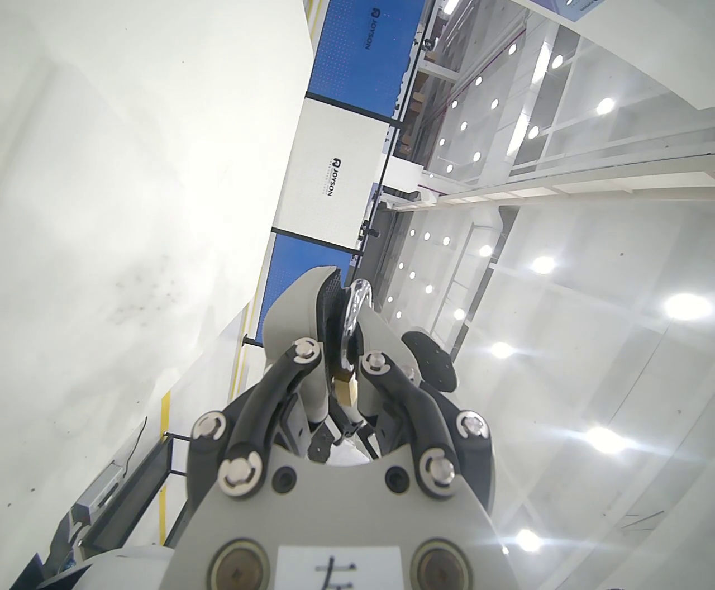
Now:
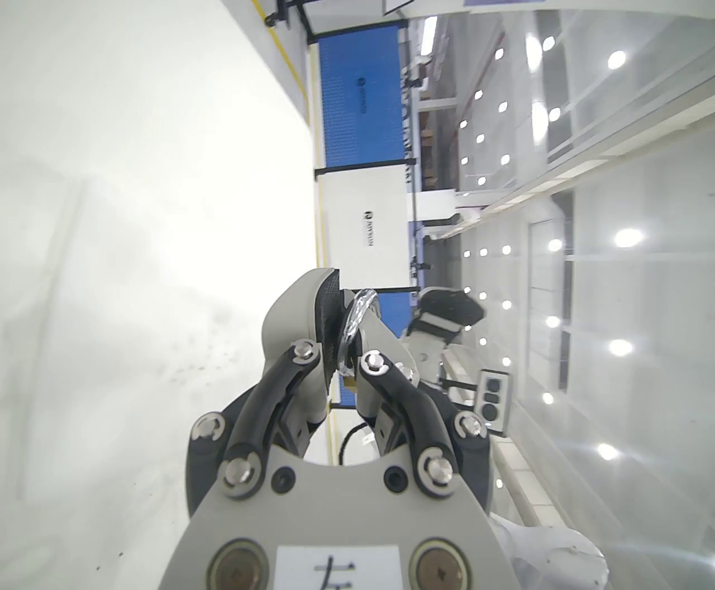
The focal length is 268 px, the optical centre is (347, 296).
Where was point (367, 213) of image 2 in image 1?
[336, 160]
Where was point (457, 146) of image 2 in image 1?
[441, 124]
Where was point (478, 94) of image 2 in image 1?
[478, 80]
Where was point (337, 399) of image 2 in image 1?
[253, 334]
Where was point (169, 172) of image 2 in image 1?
[156, 72]
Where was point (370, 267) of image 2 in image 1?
[321, 217]
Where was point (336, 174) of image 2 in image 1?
[317, 103]
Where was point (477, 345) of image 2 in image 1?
[393, 316]
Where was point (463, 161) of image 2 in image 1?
[441, 141]
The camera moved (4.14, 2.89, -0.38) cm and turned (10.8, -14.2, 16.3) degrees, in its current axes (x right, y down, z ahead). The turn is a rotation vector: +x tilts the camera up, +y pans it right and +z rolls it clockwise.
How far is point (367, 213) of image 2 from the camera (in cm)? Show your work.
Match in image 1: (336, 160)
Lens distortion: small
With the camera's turn undone = (336, 160) rotated by (-10.8, 14.2, -16.3) degrees = (372, 217)
Shift in x = 372 - 367 = 5 px, too small to triangulate
Depth by eye: about 319.3 cm
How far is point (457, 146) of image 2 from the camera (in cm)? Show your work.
Match in image 1: (441, 124)
Lens distortion: small
With the camera's turn undone = (441, 124) rotated by (-10.8, 14.2, -16.3) degrees = (461, 148)
Shift in x = 461 - 457 = 4 px, too small to triangulate
Depth by eye: about 838.0 cm
